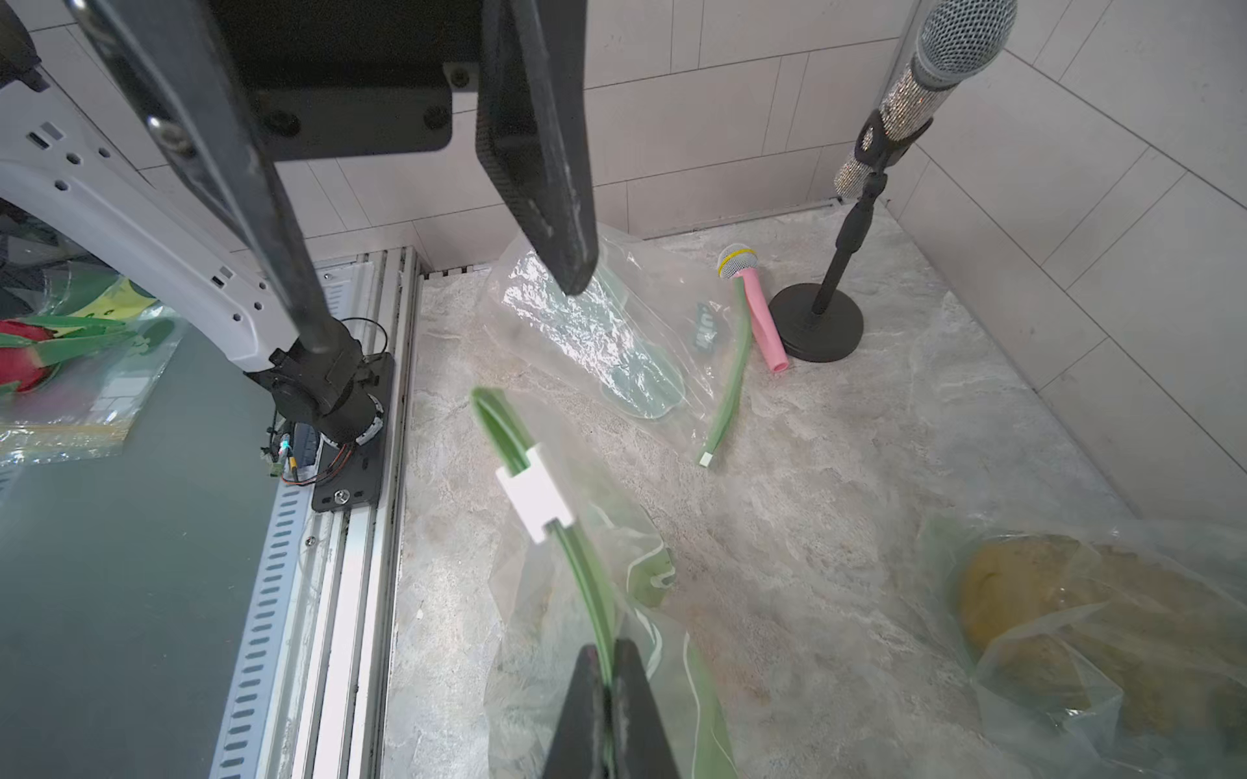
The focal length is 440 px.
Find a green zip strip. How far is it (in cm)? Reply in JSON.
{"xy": [729, 404], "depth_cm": 50.6}
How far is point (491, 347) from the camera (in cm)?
59.3
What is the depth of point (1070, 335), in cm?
44.3
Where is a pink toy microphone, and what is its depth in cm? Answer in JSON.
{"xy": [738, 261], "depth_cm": 56.8}
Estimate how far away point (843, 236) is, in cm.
45.2
